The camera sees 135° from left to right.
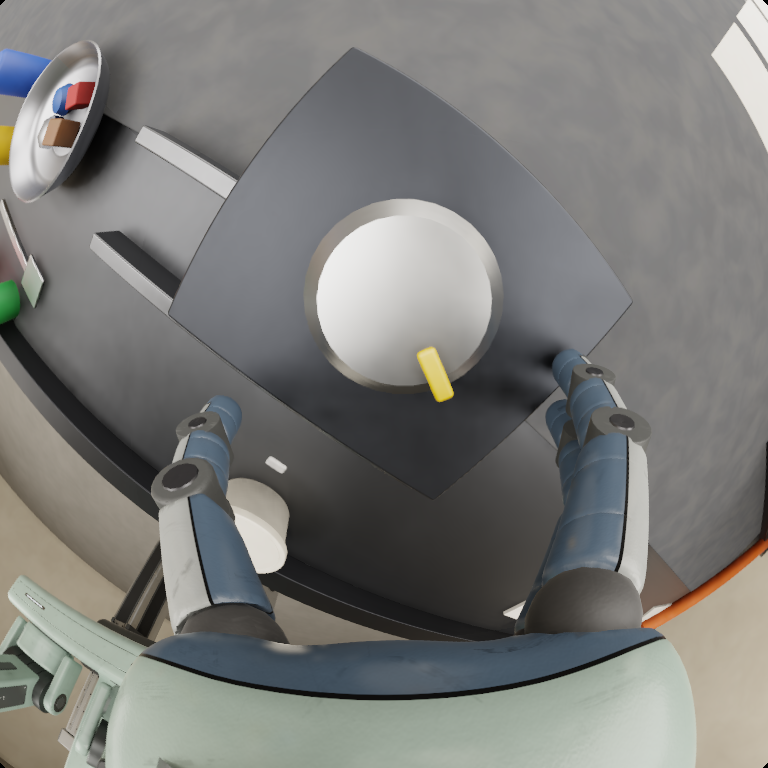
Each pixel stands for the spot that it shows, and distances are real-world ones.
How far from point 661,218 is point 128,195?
0.48 metres

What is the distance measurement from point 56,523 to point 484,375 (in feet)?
14.34

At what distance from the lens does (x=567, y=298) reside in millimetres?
114

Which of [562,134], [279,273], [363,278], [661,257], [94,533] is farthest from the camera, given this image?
[94,533]

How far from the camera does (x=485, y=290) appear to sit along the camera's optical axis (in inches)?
3.56

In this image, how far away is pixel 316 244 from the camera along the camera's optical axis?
0.362 ft

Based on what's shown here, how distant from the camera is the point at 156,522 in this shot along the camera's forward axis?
1670mm

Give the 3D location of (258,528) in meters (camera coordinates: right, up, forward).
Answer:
(-0.115, -0.132, 0.262)

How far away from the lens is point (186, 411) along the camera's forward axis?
28.4 centimetres

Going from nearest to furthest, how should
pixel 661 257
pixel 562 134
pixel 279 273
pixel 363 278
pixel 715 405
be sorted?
pixel 363 278 < pixel 279 273 < pixel 562 134 < pixel 661 257 < pixel 715 405

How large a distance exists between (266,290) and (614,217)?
0.857 ft

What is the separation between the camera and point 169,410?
0.933 feet

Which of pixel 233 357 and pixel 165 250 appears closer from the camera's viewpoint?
pixel 233 357

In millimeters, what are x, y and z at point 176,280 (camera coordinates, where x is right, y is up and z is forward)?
(-173, 86, 224)

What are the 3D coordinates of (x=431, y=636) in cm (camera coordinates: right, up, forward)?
(7.6, -40.2, 40.5)

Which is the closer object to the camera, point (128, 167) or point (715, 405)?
point (128, 167)

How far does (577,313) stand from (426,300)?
7.2 centimetres

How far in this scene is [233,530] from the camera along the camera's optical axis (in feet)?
0.22

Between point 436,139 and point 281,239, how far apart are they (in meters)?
0.07

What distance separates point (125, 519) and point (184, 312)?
2.63 metres

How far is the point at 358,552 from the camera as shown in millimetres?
358

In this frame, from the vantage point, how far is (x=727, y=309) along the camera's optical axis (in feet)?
0.68

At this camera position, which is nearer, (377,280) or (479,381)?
(377,280)
